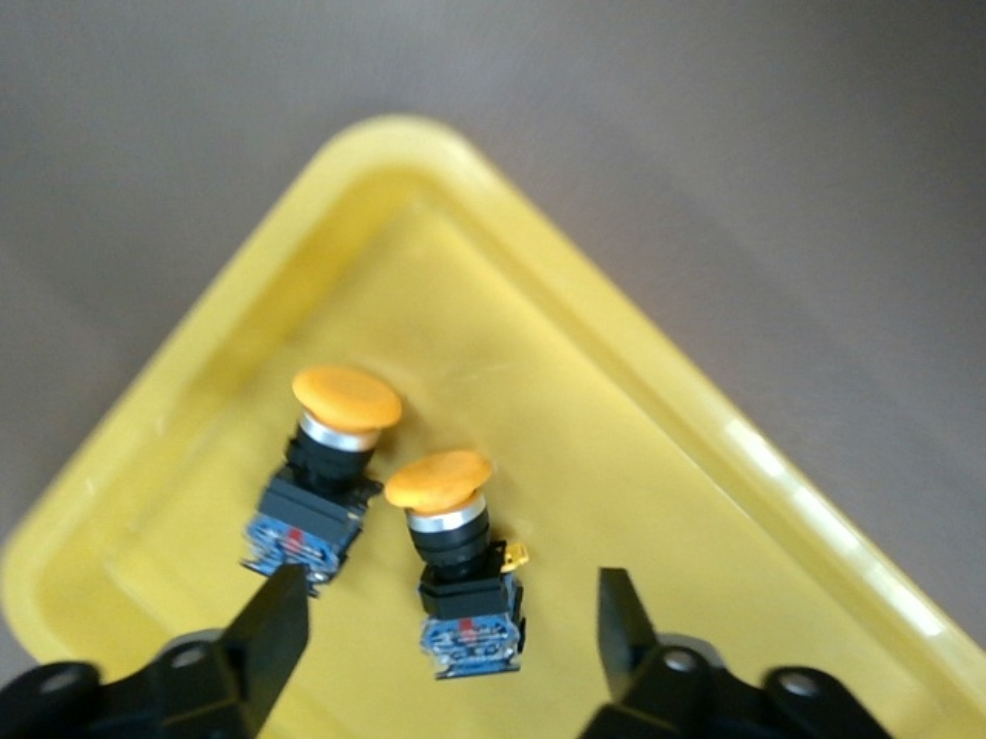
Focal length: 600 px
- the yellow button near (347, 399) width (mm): 36
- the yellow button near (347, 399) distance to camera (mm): 212
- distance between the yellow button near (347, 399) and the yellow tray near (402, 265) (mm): 55
